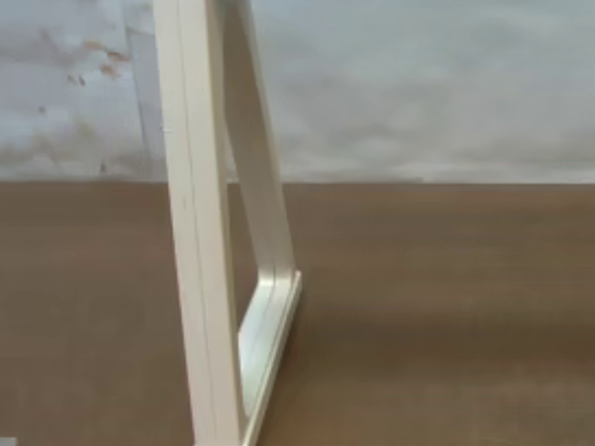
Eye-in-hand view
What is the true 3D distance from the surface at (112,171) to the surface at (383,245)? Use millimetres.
The distance is about 272 mm.

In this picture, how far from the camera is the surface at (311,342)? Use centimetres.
43.6 cm.

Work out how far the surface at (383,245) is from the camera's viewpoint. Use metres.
Somewhere near 0.537 m.

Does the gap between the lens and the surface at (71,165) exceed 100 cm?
no

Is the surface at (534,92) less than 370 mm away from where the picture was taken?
no

